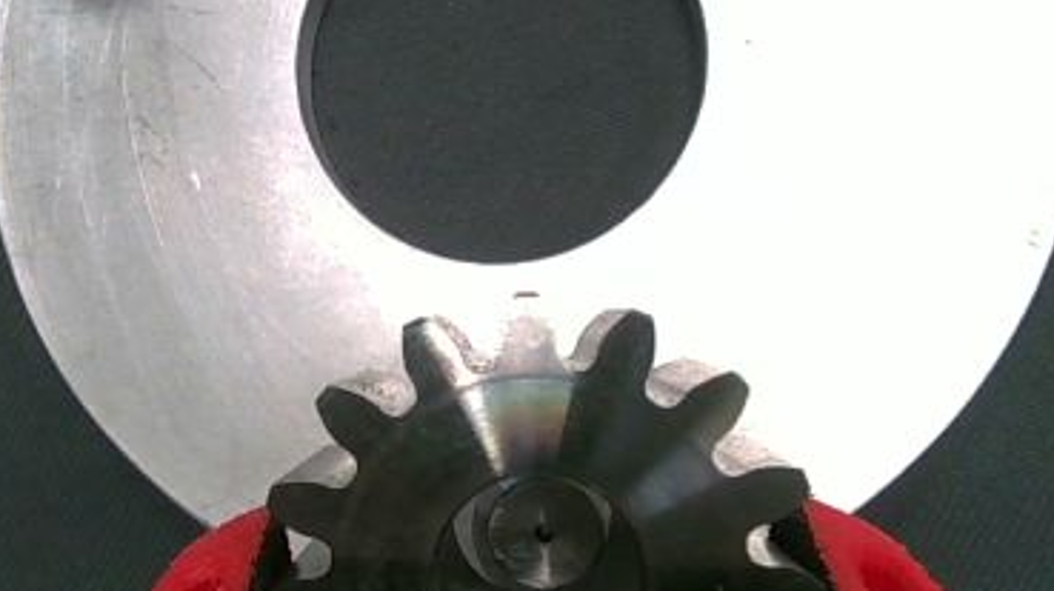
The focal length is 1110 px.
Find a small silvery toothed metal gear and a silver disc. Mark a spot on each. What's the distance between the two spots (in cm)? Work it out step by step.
Small silvery toothed metal gear: at (555, 583), depth ≈ 8.6 cm
Silver disc: at (841, 241), depth ≈ 12.7 cm
Difference in the image plane ≈ 4.7 cm
Depth difference = 12.7 - 8.6 = 4.1 cm
Straight-line distance = √(difference in the image plane² + depth difference²) = √(4.7² + 4.1²) = 6.2 cm
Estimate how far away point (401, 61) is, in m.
0.144
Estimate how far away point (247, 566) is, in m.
0.086
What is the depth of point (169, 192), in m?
0.140
